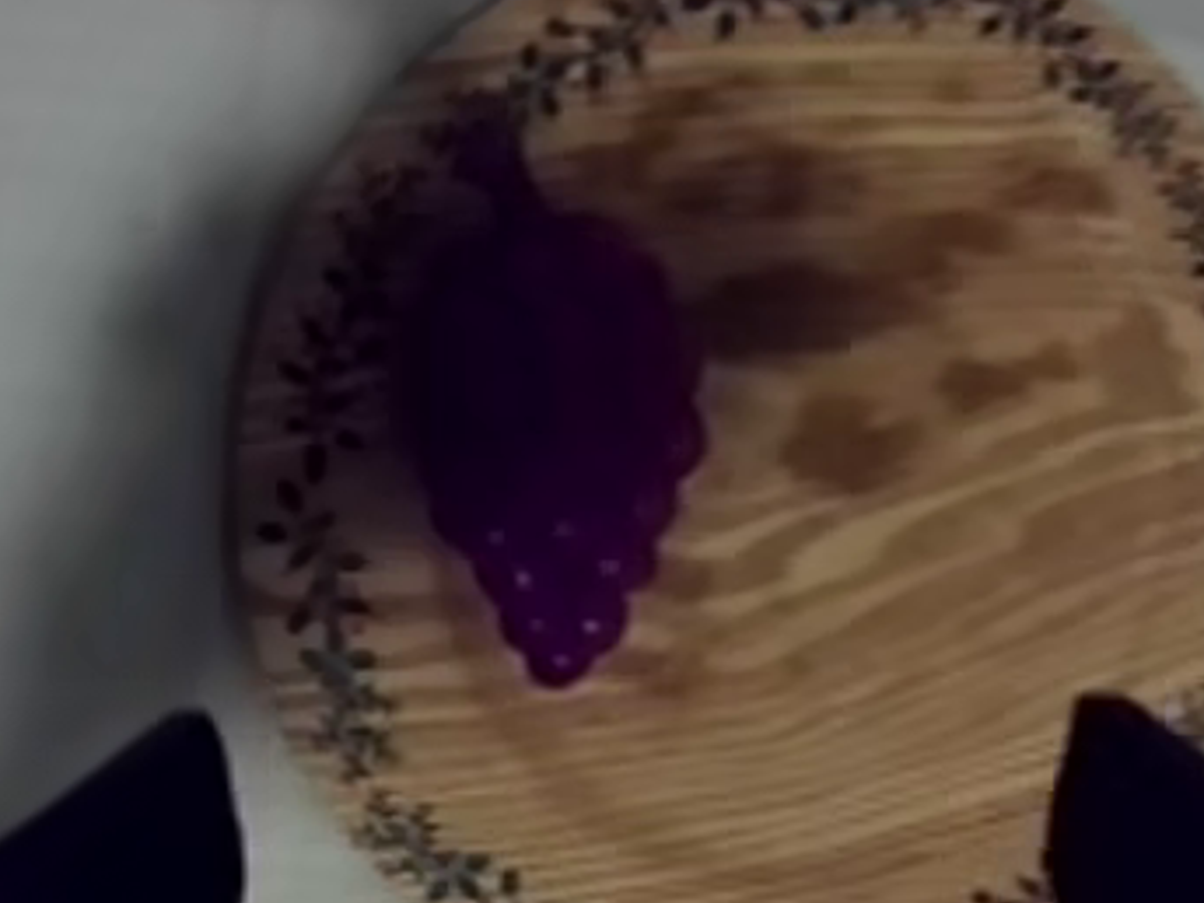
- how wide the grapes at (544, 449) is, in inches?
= 2.8
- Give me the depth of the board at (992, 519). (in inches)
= 14.2
